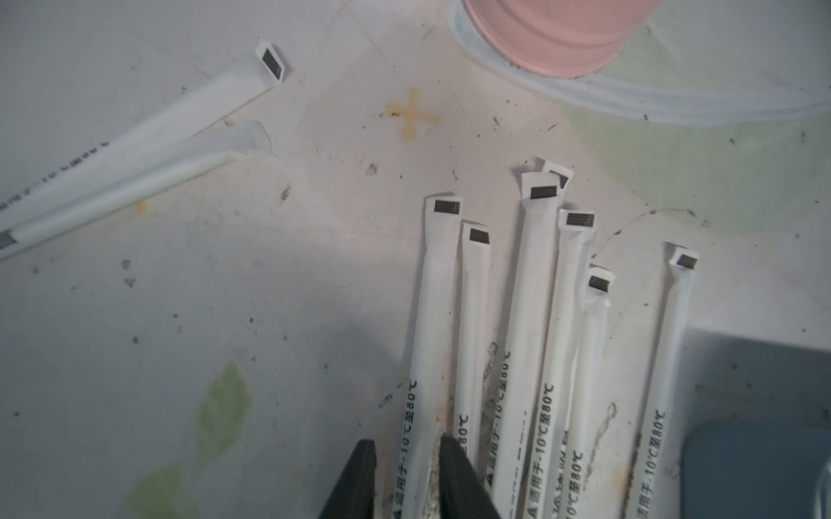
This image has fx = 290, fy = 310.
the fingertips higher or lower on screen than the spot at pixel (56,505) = higher
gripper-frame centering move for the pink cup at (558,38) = 63 mm to the right, then 116 mm up
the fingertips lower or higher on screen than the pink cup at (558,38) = lower
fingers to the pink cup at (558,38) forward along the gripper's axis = 86 mm
